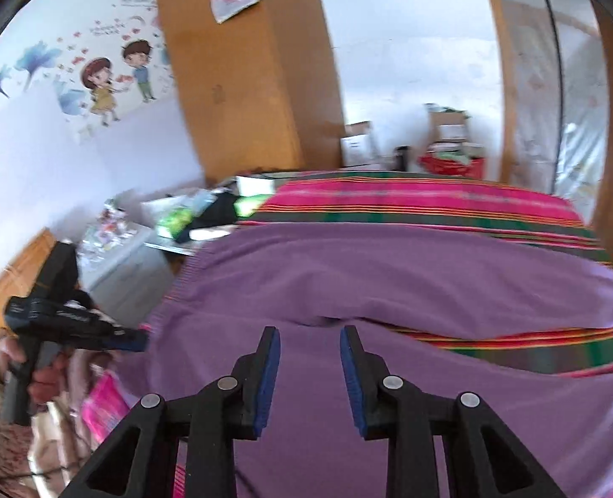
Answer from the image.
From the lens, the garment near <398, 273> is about 0.306 m away.
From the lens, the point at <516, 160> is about 1.177 m away.
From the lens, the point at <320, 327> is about 0.262 m away.
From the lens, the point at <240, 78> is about 1.030 m away.
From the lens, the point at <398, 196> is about 0.499 m away.
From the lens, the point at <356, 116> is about 1.443 m away.
